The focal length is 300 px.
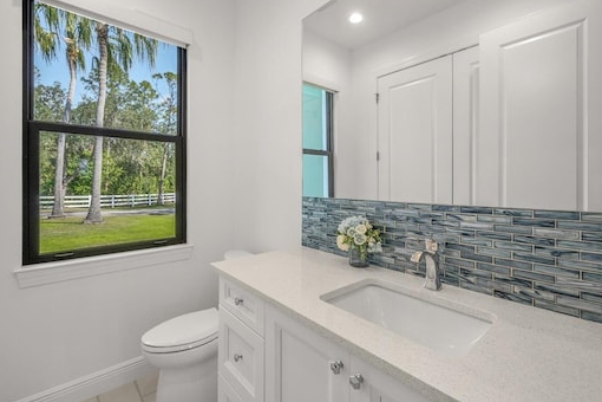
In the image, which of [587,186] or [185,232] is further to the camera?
[185,232]

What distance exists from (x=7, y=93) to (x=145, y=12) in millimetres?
956

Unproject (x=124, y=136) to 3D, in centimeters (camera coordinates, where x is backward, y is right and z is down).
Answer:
(-199, -117, -43)

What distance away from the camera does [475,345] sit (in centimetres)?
80

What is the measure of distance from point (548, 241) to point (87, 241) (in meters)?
2.30

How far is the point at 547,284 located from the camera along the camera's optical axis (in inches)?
38.5

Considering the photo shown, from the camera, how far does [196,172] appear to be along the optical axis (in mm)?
2250

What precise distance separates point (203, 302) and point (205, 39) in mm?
1989

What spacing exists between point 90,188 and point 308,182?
1383mm

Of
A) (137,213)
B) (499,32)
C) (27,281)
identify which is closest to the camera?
(499,32)

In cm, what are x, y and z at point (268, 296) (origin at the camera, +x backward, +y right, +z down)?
(-111, -12, 33)

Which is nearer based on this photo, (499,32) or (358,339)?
(358,339)

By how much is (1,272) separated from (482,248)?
226 centimetres

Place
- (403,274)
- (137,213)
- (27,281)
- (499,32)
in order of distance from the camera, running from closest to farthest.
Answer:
1. (499,32)
2. (403,274)
3. (27,281)
4. (137,213)

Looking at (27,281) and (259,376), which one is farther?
(27,281)

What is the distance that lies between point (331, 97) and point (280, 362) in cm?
127

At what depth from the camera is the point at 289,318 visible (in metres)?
1.04

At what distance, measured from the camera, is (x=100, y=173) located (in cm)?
194

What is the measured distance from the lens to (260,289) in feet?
3.82

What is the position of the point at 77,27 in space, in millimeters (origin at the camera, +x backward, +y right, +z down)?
(-1788, -1374, -1065)

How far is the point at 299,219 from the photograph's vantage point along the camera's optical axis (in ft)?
6.20

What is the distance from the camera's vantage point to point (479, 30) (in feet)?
3.46

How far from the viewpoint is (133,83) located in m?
2.03
